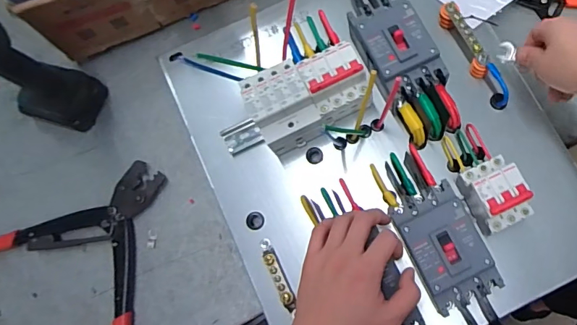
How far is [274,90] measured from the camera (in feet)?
1.677

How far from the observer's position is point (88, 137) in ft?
2.062

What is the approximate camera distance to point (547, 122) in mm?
498

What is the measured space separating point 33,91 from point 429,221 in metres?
0.493

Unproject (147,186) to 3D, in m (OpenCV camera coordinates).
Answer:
(-0.172, 0.032, 0.590)

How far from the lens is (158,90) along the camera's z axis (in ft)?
2.073

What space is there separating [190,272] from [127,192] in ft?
0.421

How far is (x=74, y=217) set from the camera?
58.0cm

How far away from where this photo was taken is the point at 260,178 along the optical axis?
56.5cm

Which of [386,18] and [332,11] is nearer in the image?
[386,18]

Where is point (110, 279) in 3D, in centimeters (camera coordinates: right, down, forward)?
(-20.8, 14.3, 56.8)

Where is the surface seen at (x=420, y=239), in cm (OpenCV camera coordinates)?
(14.3, 8.3, 43.9)

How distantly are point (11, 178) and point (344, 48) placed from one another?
1.497 ft

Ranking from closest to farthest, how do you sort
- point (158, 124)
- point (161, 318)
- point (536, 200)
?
point (536, 200) < point (161, 318) < point (158, 124)

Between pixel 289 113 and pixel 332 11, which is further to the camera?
pixel 332 11

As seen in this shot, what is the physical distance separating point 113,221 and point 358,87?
1.128 feet

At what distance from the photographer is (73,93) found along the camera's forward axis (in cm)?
60.5

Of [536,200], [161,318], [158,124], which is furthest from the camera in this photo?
[158,124]

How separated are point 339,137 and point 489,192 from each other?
20.2cm

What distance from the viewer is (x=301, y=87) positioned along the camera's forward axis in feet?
1.663

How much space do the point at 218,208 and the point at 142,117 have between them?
16.9cm

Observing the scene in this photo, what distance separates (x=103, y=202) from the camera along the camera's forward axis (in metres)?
0.588
